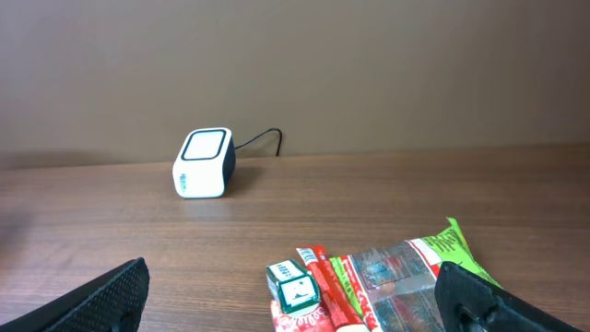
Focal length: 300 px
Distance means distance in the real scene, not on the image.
Q: Work out how far the point at (335, 159) is from the point at (68, 183).
A: My estimate is 57.2 cm.
Q: Judging from the image, how far is the point at (390, 302) from the point at (113, 256)?
A: Looks like 35.7 cm.
Q: Nearer to camera: the point at (113, 256), or the point at (68, 183)?
A: The point at (113, 256), by the look of it.
Q: I need to know: is the point at (57, 28) over 90 cm from the camera?
A: nope
Q: How far does the camera sit from the point at (123, 136)?
A: It's roughly 68.1 cm from the lens.
Q: I need to know: is the point at (335, 159) over 20 cm from the camera?
A: yep
Q: Of the two, the point at (419, 34) and the point at (390, 302), which is closest to the camera?
A: The point at (390, 302) is closer to the camera.
Q: Determine the distance from the point at (419, 34) to the point at (123, 136).
A: That's roughly 64.8 cm.
